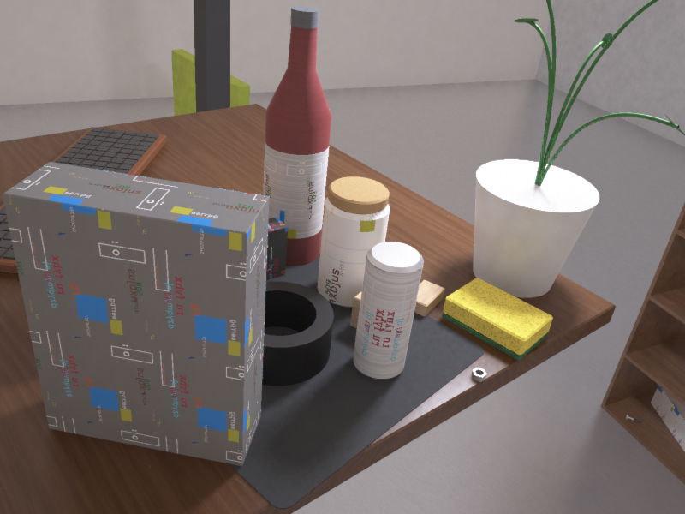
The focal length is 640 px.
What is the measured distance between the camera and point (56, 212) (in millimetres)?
437

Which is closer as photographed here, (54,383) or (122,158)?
(54,383)

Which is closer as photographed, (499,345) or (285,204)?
(499,345)

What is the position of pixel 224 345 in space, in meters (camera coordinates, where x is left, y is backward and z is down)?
(0.087, -0.473, 0.065)

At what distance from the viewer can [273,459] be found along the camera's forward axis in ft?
1.79

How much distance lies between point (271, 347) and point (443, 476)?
1.20 m

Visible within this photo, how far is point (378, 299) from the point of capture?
59.3cm

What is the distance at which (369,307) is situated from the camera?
60.4 centimetres

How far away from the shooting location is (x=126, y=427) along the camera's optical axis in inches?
21.05

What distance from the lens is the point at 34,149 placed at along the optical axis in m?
1.04

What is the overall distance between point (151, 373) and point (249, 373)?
7.6cm

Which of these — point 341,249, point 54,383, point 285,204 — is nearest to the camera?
point 54,383

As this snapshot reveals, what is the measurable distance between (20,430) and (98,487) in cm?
9.7

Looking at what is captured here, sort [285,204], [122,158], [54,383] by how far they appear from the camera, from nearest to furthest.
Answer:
1. [54,383]
2. [285,204]
3. [122,158]

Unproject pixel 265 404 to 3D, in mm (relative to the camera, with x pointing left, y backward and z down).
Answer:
(72, -600, 138)

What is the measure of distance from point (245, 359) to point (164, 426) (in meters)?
0.11

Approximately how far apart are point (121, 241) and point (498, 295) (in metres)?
0.46

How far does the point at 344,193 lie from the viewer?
0.69 meters

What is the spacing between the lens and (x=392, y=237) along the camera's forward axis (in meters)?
0.90

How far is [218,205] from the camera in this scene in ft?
1.48

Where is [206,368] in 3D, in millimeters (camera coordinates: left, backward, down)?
(103, -487, 85)

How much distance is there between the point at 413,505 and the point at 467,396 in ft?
3.37

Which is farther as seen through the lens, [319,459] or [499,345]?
[499,345]
